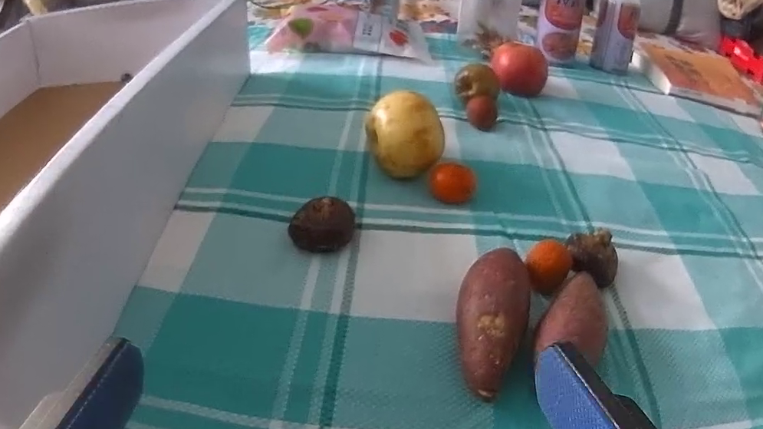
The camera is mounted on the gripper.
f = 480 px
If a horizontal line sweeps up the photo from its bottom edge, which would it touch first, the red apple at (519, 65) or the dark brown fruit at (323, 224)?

The dark brown fruit

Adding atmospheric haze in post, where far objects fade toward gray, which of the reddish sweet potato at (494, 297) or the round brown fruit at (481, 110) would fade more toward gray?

The round brown fruit

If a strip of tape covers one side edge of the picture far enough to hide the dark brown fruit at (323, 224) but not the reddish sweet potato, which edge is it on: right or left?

Left

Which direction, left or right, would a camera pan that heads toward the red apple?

Right

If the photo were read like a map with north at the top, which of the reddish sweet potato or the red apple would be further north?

The red apple

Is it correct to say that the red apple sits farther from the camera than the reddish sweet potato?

Yes

